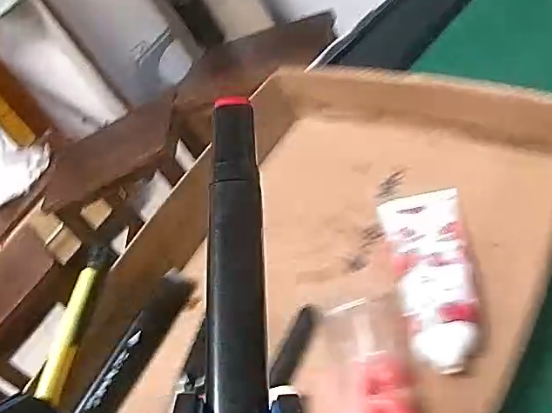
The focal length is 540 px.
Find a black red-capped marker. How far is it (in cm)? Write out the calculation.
Location: (234, 294)
Edges: (206, 357), (266, 357)
Apparent size = 266 - 206 = 60 px
Real size ≈ 1.4 cm
Depth = focal length · real size / apparent size = 540 · 1.4 / 60 = 12.6 cm
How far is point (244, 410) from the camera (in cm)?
11.6
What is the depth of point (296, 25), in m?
1.15
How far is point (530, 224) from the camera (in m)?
0.23
